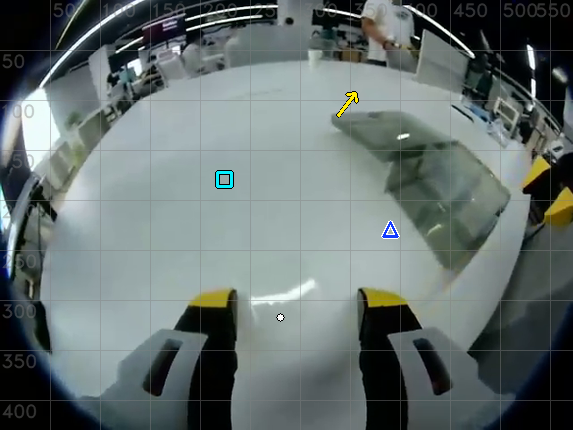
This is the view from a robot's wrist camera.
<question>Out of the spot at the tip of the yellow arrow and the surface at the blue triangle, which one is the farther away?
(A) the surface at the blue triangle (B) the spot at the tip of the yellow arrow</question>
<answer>(B) the spot at the tip of the yellow arrow</answer>
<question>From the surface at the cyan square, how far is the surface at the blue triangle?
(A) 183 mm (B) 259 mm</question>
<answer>(A) 183 mm</answer>
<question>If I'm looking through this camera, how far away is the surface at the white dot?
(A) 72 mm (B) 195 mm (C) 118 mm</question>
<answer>(C) 118 mm</answer>
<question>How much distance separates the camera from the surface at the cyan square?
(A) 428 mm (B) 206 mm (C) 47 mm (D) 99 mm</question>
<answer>(B) 206 mm</answer>
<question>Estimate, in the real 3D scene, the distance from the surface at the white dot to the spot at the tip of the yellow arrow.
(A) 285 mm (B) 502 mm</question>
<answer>(B) 502 mm</answer>
